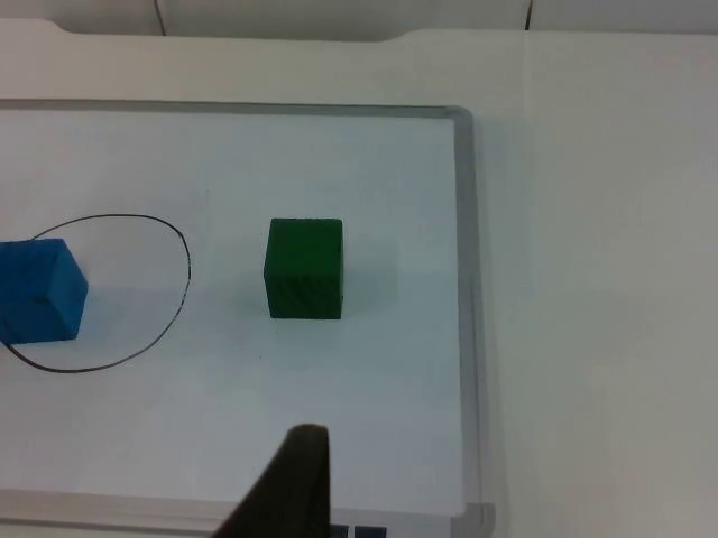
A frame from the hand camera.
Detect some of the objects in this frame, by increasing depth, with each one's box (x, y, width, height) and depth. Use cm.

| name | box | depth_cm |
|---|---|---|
| whiteboard | [0, 108, 463, 406] | 42.9 |
| blue cube | [0, 239, 88, 105] | 43.3 |
| green cube | [264, 219, 79, 100] | 43.5 |

